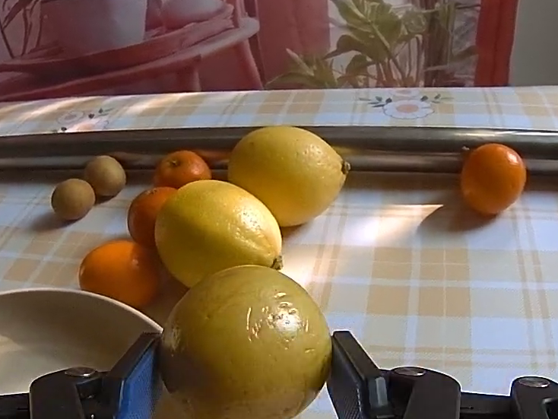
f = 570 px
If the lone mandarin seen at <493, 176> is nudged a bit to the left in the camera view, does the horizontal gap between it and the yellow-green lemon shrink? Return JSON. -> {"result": "yes"}
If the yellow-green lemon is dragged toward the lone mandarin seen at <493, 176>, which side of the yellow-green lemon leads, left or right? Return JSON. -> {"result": "right"}
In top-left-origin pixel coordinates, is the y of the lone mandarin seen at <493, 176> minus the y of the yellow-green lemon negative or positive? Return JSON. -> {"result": "negative"}
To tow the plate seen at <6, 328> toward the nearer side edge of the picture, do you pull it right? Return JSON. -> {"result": "no"}
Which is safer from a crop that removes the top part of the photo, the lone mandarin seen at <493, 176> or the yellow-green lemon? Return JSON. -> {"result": "the yellow-green lemon"}
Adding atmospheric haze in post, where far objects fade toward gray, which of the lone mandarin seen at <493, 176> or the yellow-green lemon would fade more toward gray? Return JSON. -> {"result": "the lone mandarin"}
